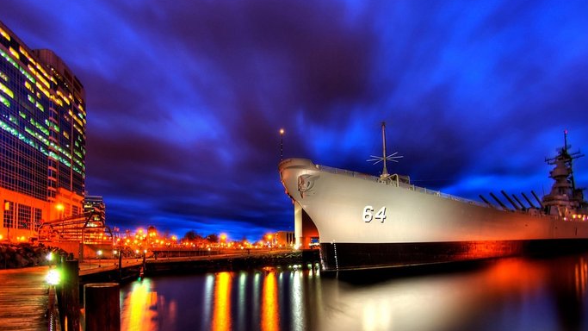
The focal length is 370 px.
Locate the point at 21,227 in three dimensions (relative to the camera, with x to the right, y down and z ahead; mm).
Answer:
(-43673, 9997, 59611)

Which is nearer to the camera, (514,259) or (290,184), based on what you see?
(290,184)

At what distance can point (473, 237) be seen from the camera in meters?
31.4

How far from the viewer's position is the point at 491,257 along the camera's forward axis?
113 ft

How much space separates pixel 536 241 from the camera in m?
41.0

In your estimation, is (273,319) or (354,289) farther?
(354,289)

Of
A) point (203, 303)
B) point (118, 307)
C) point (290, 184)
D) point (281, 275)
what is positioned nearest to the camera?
point (118, 307)

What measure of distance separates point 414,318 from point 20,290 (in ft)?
45.2

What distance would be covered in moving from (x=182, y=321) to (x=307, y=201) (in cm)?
1249

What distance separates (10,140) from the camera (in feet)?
203

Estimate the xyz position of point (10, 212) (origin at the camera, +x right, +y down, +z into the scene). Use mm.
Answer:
(-43795, 7262, 57619)

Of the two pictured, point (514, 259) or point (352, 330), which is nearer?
point (352, 330)

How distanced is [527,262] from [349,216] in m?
21.2

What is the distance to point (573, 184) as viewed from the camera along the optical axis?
191ft

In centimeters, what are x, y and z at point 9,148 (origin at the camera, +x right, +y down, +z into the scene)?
(-4664, -275, 6120)

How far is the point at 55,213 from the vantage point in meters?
74.2

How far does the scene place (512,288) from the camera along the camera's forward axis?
20245 mm

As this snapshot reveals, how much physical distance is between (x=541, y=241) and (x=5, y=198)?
73.7m

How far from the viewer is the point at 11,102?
2557 inches

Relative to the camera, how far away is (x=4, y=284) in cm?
1346

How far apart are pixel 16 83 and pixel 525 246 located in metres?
84.2

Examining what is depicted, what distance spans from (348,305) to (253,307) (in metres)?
4.29

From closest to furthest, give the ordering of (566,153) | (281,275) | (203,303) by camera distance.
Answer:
(203,303) → (281,275) → (566,153)
